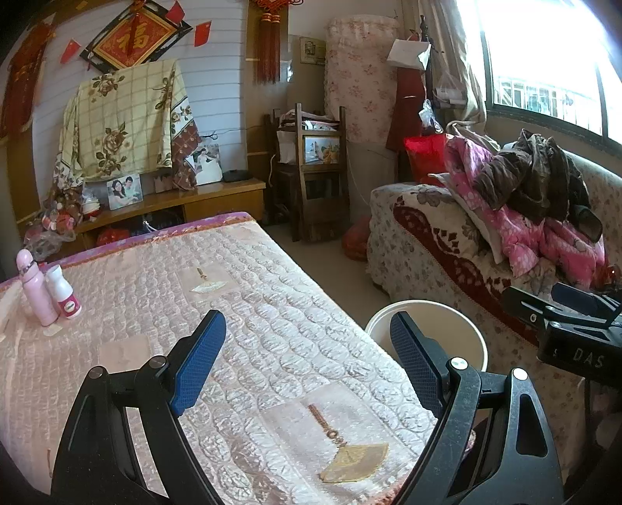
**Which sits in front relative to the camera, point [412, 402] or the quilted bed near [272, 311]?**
Point [412, 402].

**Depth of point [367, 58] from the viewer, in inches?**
Approximately 48.6 in.

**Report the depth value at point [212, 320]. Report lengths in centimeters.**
Approximately 9.9 cm.

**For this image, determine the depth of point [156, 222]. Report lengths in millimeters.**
Approximately 1305 mm.

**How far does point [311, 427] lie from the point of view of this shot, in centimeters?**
Approximately 20.1 cm.

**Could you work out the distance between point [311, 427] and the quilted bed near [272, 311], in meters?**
Approximately 0.198 m.

